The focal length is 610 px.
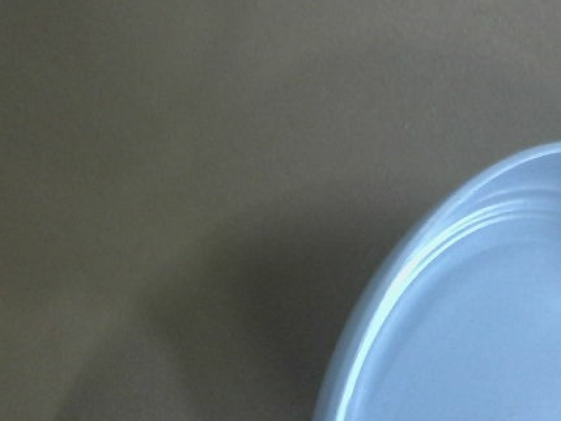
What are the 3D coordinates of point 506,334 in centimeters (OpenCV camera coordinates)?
(7.5, 4.1, 20.6)

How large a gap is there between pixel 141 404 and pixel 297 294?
0.065m

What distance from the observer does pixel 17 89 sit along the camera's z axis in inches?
7.36

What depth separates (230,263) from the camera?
0.692ft

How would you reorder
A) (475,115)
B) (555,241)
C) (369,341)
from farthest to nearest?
1. (475,115)
2. (555,241)
3. (369,341)

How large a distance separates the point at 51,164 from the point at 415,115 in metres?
0.131

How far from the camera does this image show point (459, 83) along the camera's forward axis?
0.773ft

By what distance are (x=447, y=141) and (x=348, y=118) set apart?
42 mm

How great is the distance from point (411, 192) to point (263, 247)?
61 mm

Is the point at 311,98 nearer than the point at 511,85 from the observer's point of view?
Yes

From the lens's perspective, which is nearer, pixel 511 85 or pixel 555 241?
pixel 555 241

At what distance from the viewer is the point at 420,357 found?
194 mm

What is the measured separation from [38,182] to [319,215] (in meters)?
0.096

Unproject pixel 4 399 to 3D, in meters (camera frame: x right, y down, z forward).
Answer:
(-0.087, 0.060, 0.190)

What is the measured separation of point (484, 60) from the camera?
239 mm

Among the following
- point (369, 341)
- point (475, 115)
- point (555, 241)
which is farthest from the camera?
point (475, 115)

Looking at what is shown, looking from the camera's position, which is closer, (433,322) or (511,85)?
(433,322)

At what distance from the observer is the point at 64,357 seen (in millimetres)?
195

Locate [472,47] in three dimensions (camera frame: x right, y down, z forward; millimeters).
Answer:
(74, -63, 237)

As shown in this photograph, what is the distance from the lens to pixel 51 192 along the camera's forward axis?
0.628 feet

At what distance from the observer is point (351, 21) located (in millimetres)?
220

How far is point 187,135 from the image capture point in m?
0.204

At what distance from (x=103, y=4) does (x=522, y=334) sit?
17.6cm
